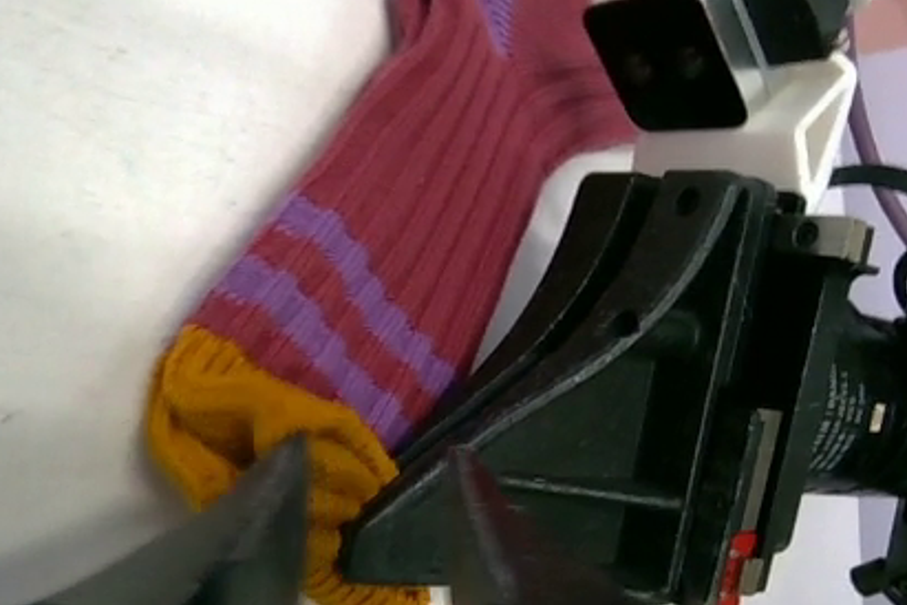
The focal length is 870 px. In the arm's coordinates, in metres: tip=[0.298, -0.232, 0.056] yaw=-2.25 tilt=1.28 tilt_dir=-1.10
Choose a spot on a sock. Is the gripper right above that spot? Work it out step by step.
Sock: at (351, 314)
Where the gripper would land: (206, 467)
Gap right in the image ≈ 0.026 m
Gap up in the image ≈ 0.035 m
Image right, in the arm's axes = (cos(yaw), sin(yaw)) = (cos(-2.25), sin(-2.25)) = (-0.628, -0.778)
Image up, in the arm's axes = (-sin(yaw), cos(yaw)) = (0.778, -0.628)
Move = gap right * image right + gap up * image up = 0.026 * (-0.628, -0.778) + 0.035 * (0.778, -0.628) = (0.011, -0.042) m
New position = tip + move = (0.298, -0.232) + (0.011, -0.042) = (0.309, -0.274) m
Distance to move = sqrt(0.011^2 + (-0.042)^2) = 0.043 m
Lined up (within 0.02 m)? 0.043 >= 0.02, so no
